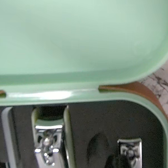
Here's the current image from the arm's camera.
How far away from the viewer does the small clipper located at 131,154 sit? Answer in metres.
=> Somewhere near 0.098 metres.
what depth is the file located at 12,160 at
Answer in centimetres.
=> Estimated at 10.9 centimetres.
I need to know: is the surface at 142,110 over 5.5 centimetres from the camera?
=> Yes.
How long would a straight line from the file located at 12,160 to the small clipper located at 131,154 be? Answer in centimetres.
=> Just about 6.0 centimetres.
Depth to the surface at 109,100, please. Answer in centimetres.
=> About 9.0 centimetres.
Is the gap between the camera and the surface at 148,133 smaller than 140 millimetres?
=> Yes.
